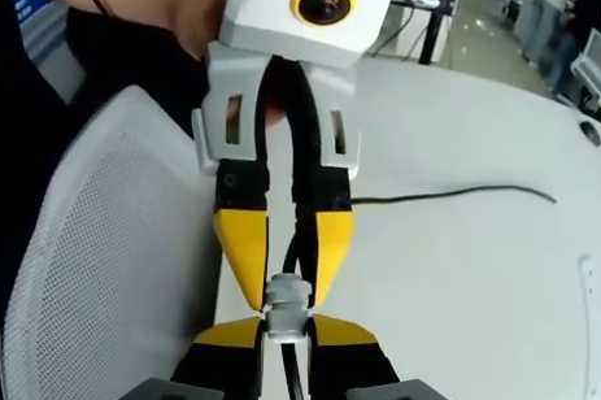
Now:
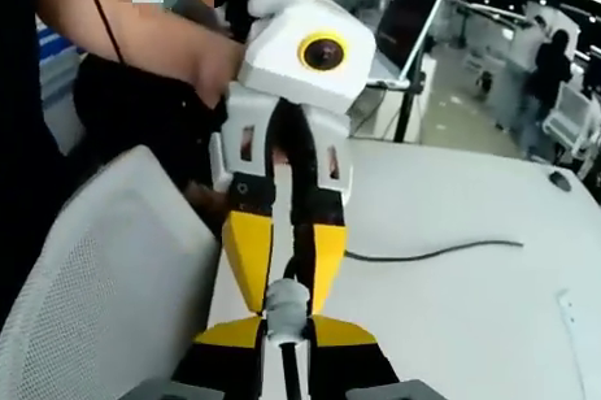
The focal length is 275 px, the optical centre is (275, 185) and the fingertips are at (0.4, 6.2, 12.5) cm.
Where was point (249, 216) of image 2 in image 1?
[240, 212]
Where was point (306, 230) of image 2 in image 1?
[308, 216]
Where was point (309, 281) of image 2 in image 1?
[311, 274]
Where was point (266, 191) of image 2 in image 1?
[259, 179]
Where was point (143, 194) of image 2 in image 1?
[139, 136]
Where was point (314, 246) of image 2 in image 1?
[317, 236]
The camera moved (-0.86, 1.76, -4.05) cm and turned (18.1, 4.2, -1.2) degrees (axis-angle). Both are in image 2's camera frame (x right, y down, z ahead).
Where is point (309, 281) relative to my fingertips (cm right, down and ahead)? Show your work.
In image 1: (311, 274)
Lens distortion: small
With the camera's turn undone = (311, 274) rotated by (-18.1, -4.2, 1.2) degrees = (292, 385)
Shift in y = 385 - 281 = 104 px
Pixels from centre = 385 - 185 = 200 px
Depth = (focal length · move down - pixels from centre · move ahead) / shift = (275 · 1.76 - 200 · (-4.05)) / 104 = (484 - (-810)) / 104 = 1294 / 104 = 12.4 cm
Right of the camera ≈ 1.6 cm
Down from the camera ≈ 4.5 cm
From the fingertips = (right, down, depth) - fingertips = (1.6, 4.5, 12.4) - (0.4, 6.2, 12.5) = (1.2, -1.7, -0.1) cm
Between the fingers? maybe
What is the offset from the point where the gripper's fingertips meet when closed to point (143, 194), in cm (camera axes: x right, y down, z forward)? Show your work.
In image 1: (139, 136)
Lens distortion: significant, but it mostly cancels in the depth
With the camera's turn undone = (139, 136) rotated by (-18.1, -4.2, 1.2) degrees = (114, 220)
Shift in x = 114 - 143 = -29 px
Pixels from centre = 114 - 275 = -161 px
Depth = (focal length · move right - pixels from centre · move ahead) / shift = (275 · (-0.86) - (-161) · (-4.05)) / (-29) = (-236.5 - 652.05) / (-29) = -888.55 / (-29) = 30.6 cm
Right of the camera ≈ -16.0 cm
Down from the camera ≈ 1.1 cm
From the fingertips = (right, down, depth) - fingertips = (-16.0, 1.1, 30.6) - (0.4, 6.2, 12.5) = (-16.4, -5.1, 18.1) cm
Between the fingers? no
